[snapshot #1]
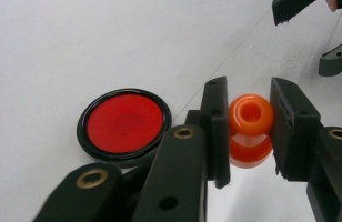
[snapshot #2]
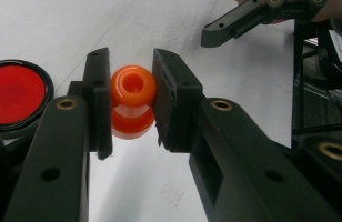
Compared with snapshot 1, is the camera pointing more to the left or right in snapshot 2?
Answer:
right
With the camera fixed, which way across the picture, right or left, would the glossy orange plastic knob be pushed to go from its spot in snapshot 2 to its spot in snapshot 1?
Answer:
right
